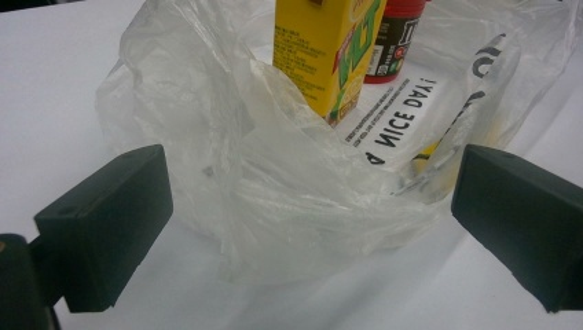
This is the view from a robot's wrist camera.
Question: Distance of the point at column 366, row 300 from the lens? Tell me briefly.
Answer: It's 13.6 centimeters away.

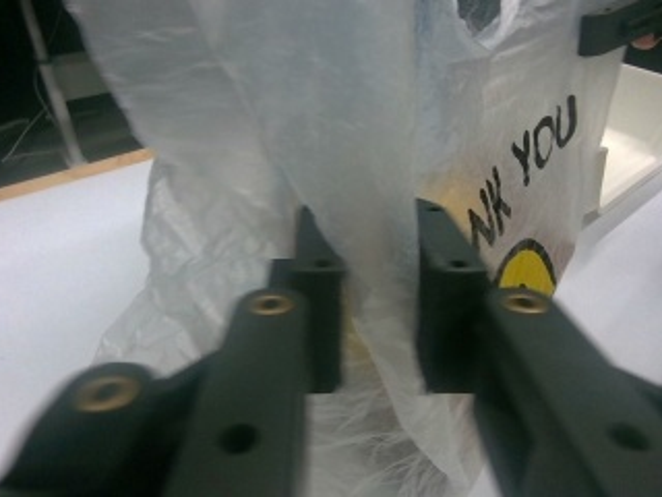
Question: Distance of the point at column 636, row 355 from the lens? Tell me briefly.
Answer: It's 30.4 centimeters away.

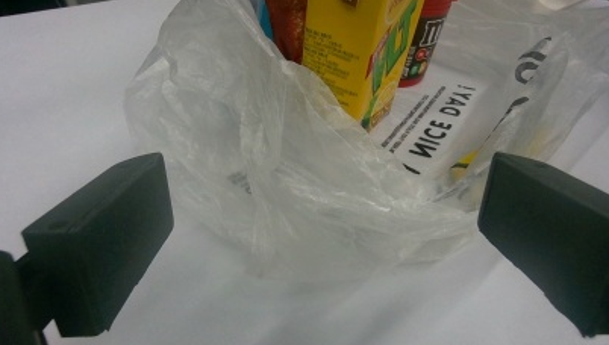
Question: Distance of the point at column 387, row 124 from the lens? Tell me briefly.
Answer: It's 23.9 centimeters away.

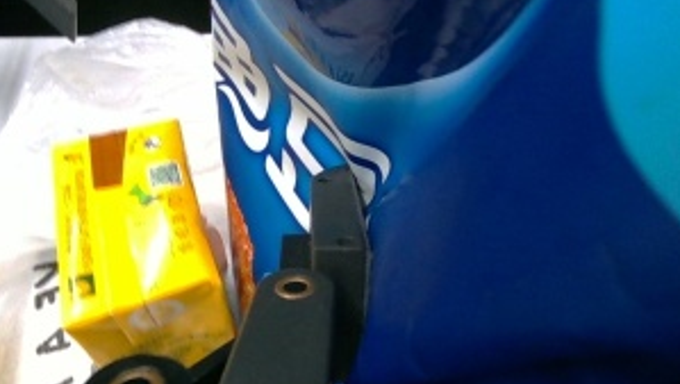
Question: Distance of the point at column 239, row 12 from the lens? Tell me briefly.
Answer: It's 11.6 centimeters away.

